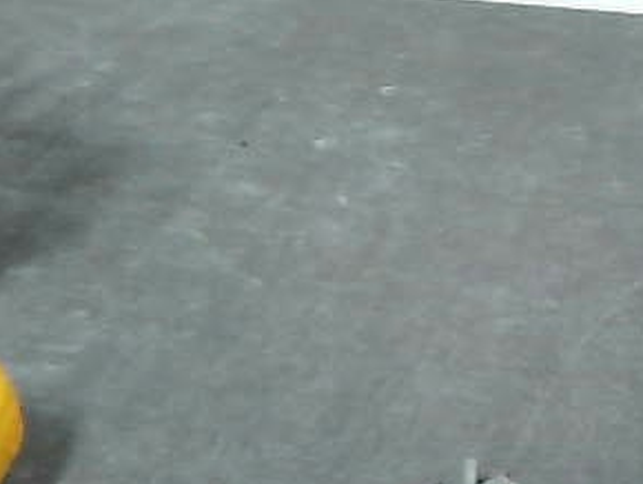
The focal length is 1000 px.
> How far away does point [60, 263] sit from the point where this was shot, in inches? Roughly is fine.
About 16 in.
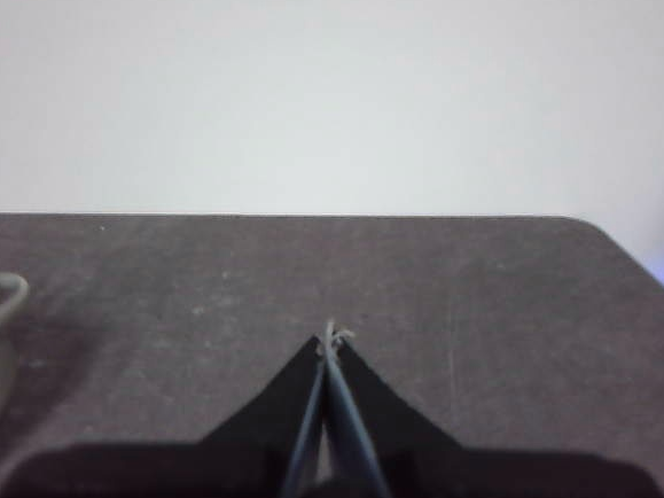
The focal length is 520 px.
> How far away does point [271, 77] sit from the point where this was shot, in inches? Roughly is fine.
About 28 in.
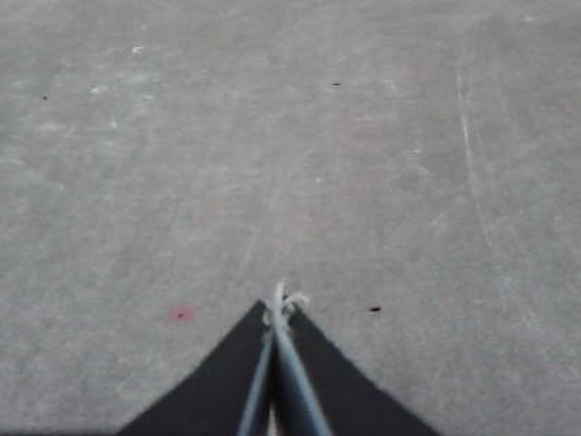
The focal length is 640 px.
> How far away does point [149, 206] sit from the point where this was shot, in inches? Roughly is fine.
About 14 in.
